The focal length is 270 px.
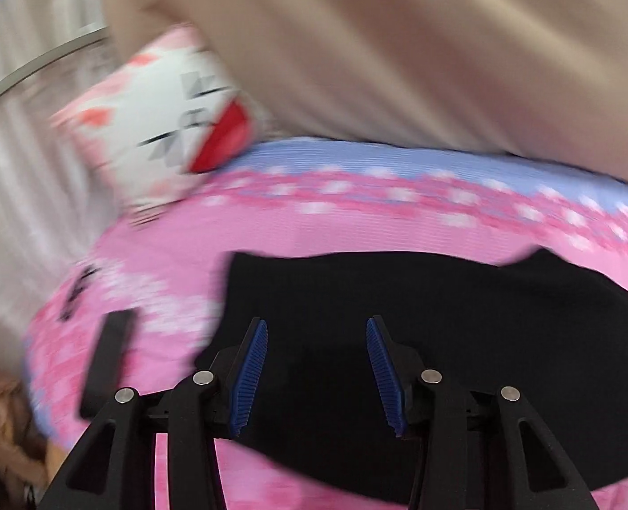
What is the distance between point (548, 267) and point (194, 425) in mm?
306

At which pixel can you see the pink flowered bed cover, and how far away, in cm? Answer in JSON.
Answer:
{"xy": [316, 233], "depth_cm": 34.5}

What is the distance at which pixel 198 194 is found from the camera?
500 millimetres

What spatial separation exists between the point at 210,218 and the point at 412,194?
31.6 cm

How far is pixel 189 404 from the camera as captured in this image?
62mm

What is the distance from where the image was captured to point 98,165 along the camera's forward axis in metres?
0.399

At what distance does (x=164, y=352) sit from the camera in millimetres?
252

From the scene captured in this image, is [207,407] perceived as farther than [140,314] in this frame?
No

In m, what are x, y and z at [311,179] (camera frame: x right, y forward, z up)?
(-0.005, 0.445, 0.125)

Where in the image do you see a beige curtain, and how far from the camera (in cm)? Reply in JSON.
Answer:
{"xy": [404, 46], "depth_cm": 28.8}

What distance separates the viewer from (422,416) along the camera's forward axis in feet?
0.208

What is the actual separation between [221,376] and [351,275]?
0.186m

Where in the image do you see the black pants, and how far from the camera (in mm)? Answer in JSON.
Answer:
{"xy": [449, 335], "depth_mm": 196}

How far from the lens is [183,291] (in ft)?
1.032

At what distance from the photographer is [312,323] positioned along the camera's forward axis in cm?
22.8

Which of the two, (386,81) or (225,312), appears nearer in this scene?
(225,312)

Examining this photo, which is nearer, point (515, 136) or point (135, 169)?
point (515, 136)

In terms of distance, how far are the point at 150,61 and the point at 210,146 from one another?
0.779 ft

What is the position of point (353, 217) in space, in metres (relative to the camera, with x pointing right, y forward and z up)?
(0.052, 0.354, 0.049)

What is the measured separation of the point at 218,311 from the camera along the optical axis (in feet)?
0.840
